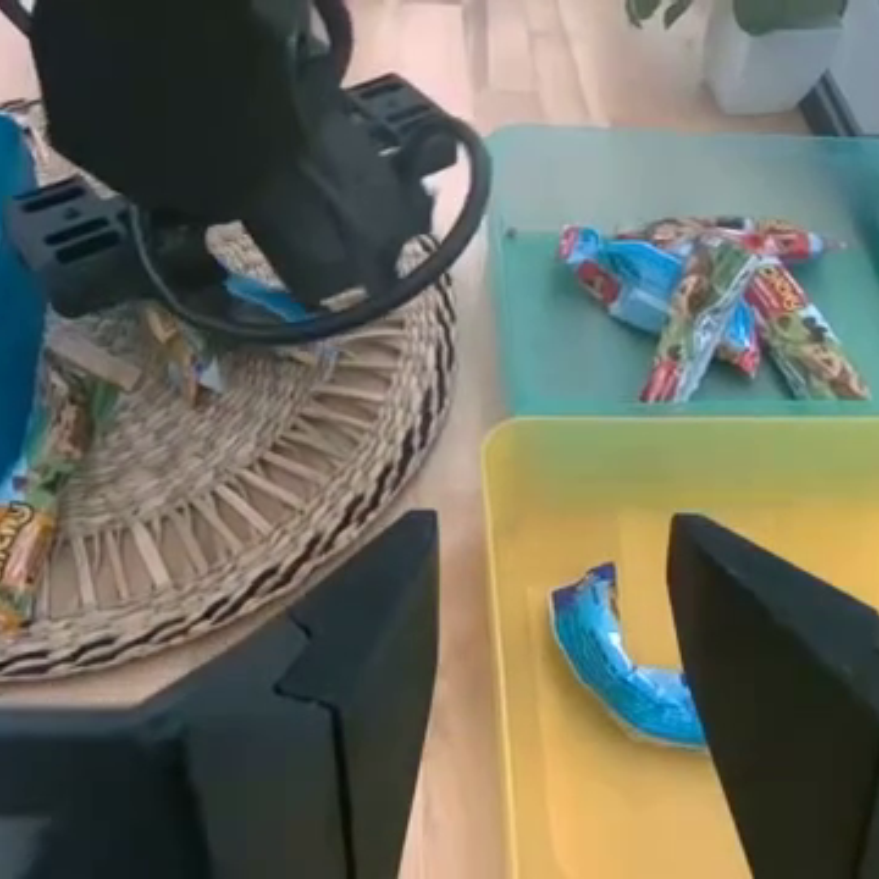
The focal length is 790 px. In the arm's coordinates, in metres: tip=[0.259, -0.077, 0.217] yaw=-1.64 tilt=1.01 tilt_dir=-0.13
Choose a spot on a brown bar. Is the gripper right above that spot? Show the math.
Brown bar: pixel (6, 528)
Spot straight below the gripper: (446, 856)
Offset right in the image: about -0.181 m
Offset up in the image: about 0.109 m
Image right, in the arm's axes = (cos(yaw), sin(yaw)) = (cos(-1.64), sin(-1.64)) = (-0.069, -0.998)
Image up, in the arm's axes = (-sin(yaw), cos(yaw)) = (0.998, -0.069)
Move = offset right * image right + offset up * image up = -0.181 * (-0.069, -0.998) + 0.109 * (0.998, -0.069) = (0.121, 0.173) m
Target = tip + move = (0.259, -0.077) + (0.121, 0.173) = (0.380, 0.096) m
Distance to move = sqrt(0.121^2 + 0.173^2) = 0.211 m
Lined up (within 0.02 m)? 0.211 >= 0.02, so no
